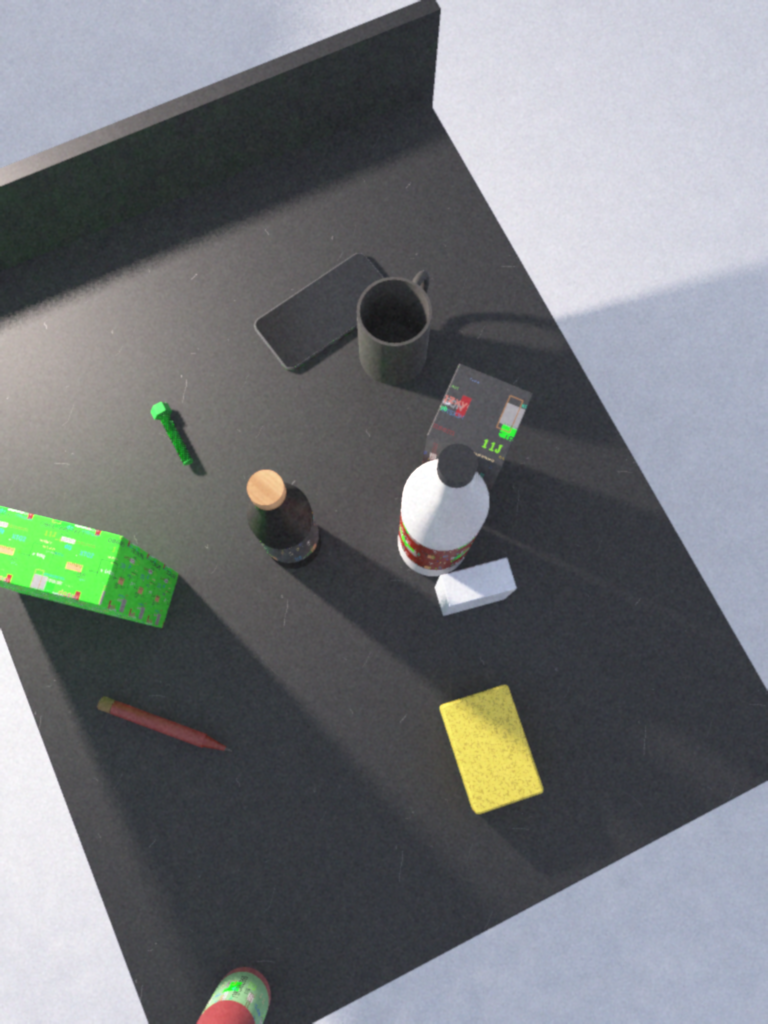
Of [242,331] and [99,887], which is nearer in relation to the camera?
[99,887]

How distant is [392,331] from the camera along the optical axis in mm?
961

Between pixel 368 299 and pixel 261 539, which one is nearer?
pixel 261 539

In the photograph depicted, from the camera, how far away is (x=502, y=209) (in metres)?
1.97

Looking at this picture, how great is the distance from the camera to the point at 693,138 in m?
2.01

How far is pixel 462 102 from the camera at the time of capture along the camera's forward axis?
2.03 meters

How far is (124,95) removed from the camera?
80.06 inches

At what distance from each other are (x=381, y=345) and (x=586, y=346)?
1.15 metres

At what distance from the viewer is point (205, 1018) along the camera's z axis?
2.285 feet

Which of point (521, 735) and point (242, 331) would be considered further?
point (242, 331)

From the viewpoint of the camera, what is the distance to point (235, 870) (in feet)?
2.72

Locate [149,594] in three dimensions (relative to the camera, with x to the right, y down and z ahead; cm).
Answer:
(-23.0, 8.1, 81.4)

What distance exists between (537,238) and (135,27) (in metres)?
1.15

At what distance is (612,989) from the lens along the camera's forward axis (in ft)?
5.19

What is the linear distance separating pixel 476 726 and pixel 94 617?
0.42 m

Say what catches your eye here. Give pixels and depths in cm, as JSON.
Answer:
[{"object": "marker", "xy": [159, 724], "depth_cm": 84.9}, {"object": "box", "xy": [83, 568], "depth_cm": 69.6}]

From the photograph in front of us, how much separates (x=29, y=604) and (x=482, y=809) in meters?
0.52

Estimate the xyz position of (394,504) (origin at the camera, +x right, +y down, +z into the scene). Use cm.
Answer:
(1.2, -0.8, 91.7)
